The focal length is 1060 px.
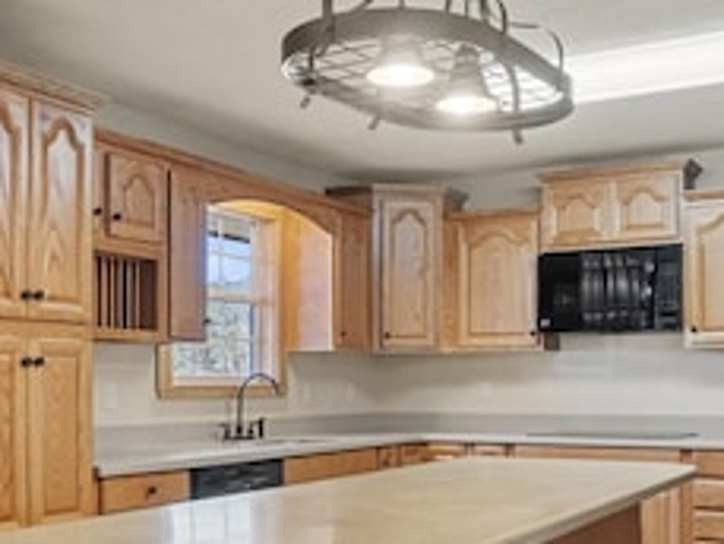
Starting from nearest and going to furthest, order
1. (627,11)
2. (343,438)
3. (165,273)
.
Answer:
(627,11) → (165,273) → (343,438)

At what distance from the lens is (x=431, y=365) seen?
21.3 ft

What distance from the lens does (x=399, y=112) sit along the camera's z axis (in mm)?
2396

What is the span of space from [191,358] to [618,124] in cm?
233

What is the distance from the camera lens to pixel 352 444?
5.29m

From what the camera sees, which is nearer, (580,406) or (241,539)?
(241,539)

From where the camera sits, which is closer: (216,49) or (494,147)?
(216,49)

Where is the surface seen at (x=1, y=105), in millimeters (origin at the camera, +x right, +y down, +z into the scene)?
(-1125, -509, 3334)

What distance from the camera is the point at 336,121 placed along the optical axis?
5.08 meters

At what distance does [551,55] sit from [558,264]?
191cm

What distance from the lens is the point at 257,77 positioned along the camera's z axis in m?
4.35

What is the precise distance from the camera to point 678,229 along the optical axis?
550 cm

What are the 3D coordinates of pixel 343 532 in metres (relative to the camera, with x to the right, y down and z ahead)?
(-0.04, 0.50, 2.00)

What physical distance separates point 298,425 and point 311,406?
0.17 m

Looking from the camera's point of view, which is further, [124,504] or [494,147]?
[494,147]

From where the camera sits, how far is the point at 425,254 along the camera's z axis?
20.0 ft

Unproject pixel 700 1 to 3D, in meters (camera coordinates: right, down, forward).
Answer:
(1.07, -0.85, 3.53)

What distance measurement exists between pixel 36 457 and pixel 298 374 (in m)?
2.66

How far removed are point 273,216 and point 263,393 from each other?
96 centimetres

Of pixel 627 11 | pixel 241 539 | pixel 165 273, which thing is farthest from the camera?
pixel 165 273

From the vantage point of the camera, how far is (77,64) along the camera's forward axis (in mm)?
4191

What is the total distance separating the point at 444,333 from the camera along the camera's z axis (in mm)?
6080

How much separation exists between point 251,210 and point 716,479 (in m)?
2.68
